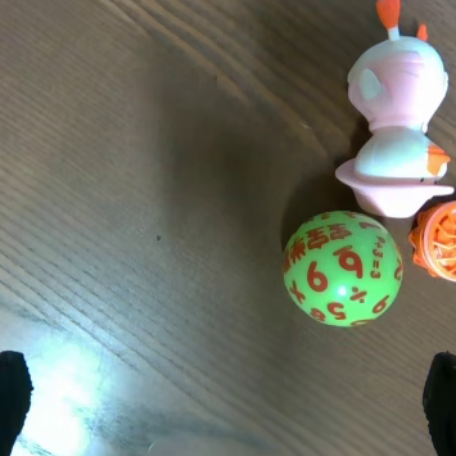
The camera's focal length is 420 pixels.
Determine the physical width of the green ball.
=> 63mm
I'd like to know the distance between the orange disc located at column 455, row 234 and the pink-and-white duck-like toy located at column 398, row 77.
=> 104mm
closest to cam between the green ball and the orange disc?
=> the green ball
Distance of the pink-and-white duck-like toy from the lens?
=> 234mm
